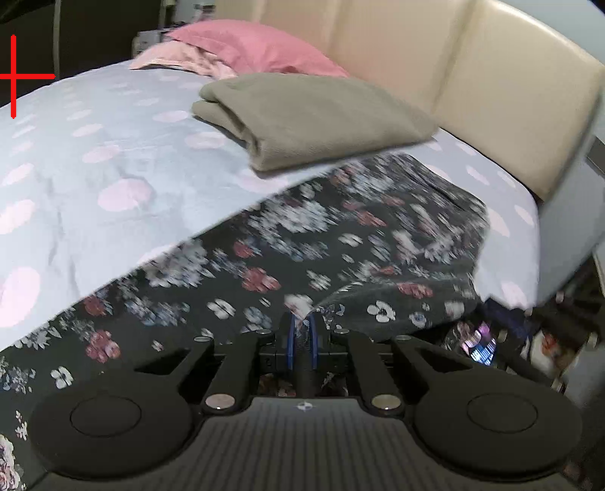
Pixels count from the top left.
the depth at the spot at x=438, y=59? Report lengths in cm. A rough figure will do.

71

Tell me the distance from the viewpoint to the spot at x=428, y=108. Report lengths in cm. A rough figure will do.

84

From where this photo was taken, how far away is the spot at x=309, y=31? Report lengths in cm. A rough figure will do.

91

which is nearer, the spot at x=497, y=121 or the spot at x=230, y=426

spot at x=230, y=426

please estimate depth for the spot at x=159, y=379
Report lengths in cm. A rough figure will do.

6

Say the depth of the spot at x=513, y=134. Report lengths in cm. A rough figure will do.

69

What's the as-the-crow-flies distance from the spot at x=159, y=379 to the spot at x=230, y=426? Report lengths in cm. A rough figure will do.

3

